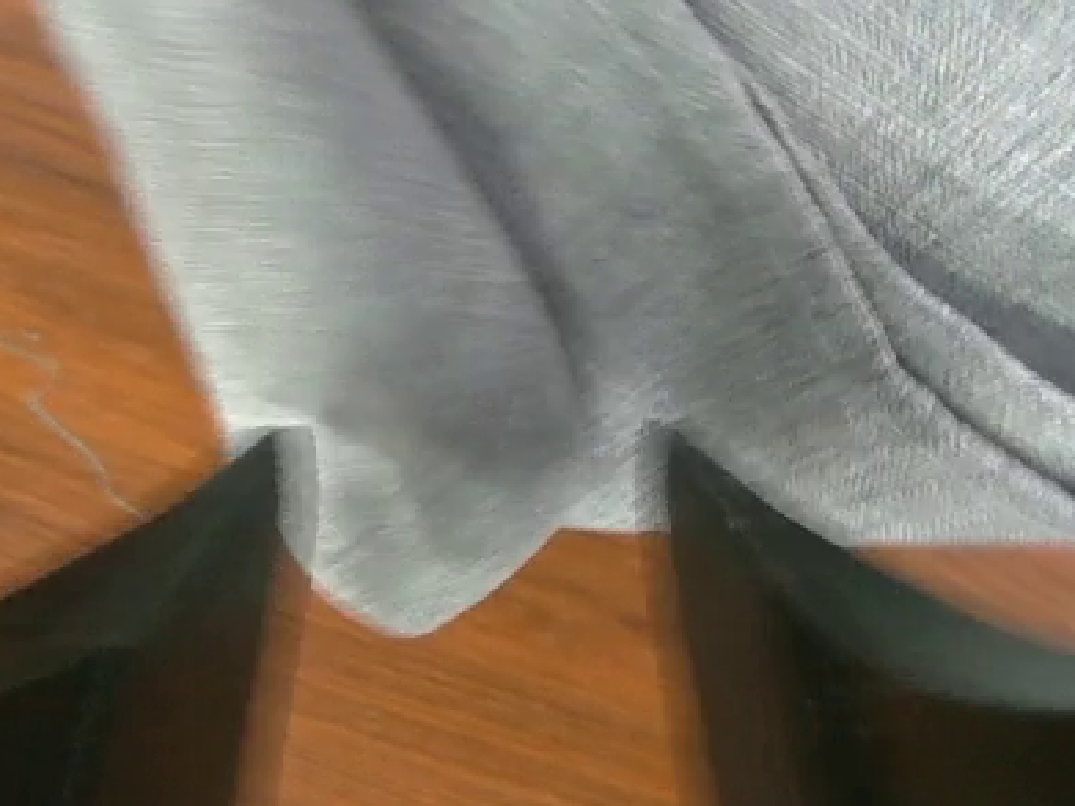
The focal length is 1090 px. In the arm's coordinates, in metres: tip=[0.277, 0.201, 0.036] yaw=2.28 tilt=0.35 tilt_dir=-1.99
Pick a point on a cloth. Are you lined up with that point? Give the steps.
Cloth: pixel (793, 53)
Going straight down, the gripper lands at: (484, 402)
Error right in the picture ≈ 0.038 m
Error up in the picture ≈ 0.050 m
Picture right, in the arm's axes = (cos(yaw), sin(yaw)) = (cos(2.28), sin(2.28)) = (-0.651, 0.759)
Picture up, in the arm's axes = (-sin(yaw), cos(yaw)) = (-0.759, -0.651)
Move = error right × picture right + error up × picture up = 0.038 × (-0.651, 0.759) + 0.050 × (-0.759, -0.651) = (-0.063, -0.004) m
Goal = tip + move = (0.277, 0.201) + (-0.063, -0.004) = (0.214, 0.197) m
Distance to move = √((-0.063)² + (-0.004)²) = 0.063 m
Lined up (within 0.02 m)? 0.063 ≥ 0.02, so no
